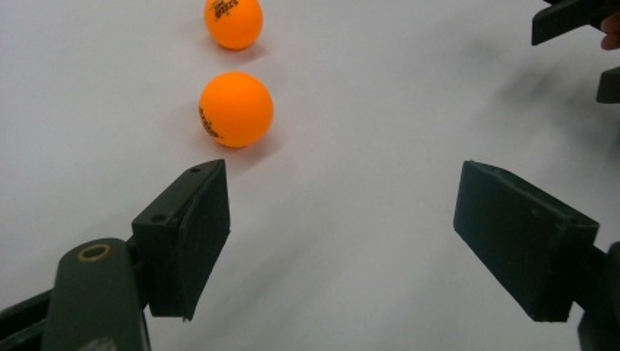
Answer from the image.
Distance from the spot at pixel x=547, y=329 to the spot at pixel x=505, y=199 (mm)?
~135 millimetres
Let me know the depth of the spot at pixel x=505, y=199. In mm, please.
~80 millimetres
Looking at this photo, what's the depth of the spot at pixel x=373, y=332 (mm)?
~146 millimetres
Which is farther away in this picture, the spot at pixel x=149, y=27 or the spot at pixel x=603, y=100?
the spot at pixel x=149, y=27
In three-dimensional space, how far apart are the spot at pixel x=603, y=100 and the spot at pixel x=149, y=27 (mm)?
~303 millimetres
